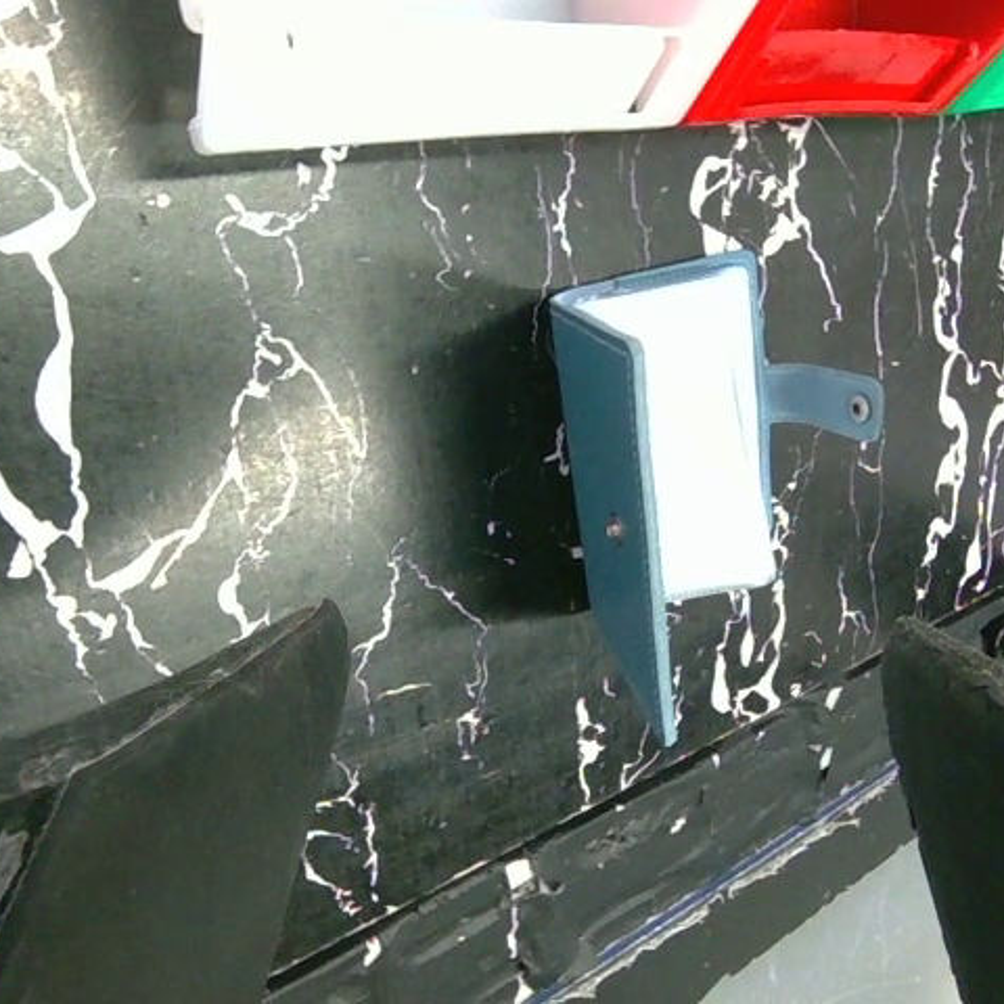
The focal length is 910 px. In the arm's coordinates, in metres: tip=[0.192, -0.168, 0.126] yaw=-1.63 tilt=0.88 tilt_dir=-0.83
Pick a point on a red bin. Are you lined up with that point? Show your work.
Red bin: pixel (831, 57)
Where the gripper would land if lowered straight down: (329, 482)
Gap right in the picture ~ 0.134 m
Gap up in the picture ~ 0.108 m
Picture right, in the arm's axes = (cos(yaw), sin(yaw)) = (cos(-1.63), sin(-1.63)) = (-0.059, -0.998)
Picture up, in the arm's axes = (-sin(yaw), cos(yaw)) = (0.998, -0.059)
Move = gap right * picture right + gap up * picture up = 0.134 * (-0.059, -0.998) + 0.108 * (0.998, -0.059) = (0.100, -0.140) m
Goal = tip + move = (0.192, -0.168) + (0.100, -0.140) = (0.292, -0.308) m
Distance to move = sqrt(0.100**2 + (-0.140)**2) = 0.172 m
Lined up (within 0.02 m)? 0.172 >= 0.02, so no
